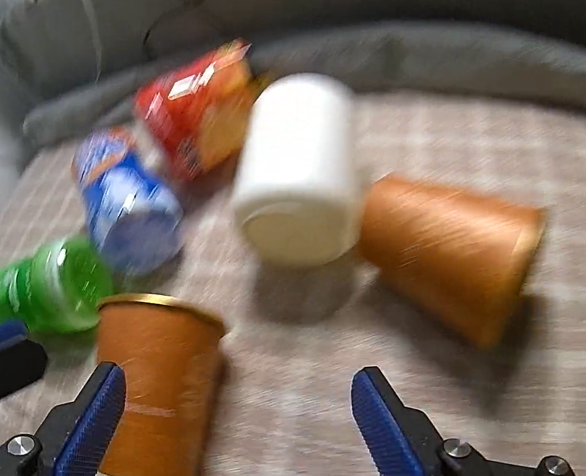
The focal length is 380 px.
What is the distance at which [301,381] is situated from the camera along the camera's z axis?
0.19 m

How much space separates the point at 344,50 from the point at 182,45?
181 mm

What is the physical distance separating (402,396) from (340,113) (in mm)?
158

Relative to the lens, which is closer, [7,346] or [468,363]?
[7,346]

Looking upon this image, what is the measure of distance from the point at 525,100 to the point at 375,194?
20.3cm

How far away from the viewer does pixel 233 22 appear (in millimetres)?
329

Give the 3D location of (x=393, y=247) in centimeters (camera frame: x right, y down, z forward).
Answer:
(4.6, 0.4, 17.1)

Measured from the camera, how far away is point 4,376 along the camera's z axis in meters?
0.10

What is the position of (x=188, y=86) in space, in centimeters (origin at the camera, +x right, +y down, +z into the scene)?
(-7.2, -11.2, 25.4)

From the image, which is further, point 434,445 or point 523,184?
point 523,184

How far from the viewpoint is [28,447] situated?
58mm

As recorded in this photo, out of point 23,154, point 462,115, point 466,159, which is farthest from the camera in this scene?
point 23,154

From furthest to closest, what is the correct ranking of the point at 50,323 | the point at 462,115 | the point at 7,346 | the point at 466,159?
the point at 462,115, the point at 466,159, the point at 50,323, the point at 7,346

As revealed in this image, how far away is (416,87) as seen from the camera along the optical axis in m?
0.30

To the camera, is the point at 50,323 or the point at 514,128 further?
the point at 514,128

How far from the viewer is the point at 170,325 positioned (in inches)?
6.32

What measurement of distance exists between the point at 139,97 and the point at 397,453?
27.4 centimetres

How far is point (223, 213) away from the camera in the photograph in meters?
0.28

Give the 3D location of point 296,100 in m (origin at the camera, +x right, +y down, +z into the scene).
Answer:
(0.004, -0.081, 0.215)

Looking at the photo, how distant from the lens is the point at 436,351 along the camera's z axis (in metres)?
0.18

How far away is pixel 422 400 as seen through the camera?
165 millimetres

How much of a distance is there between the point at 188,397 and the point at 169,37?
0.36m

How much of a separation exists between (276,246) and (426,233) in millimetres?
87
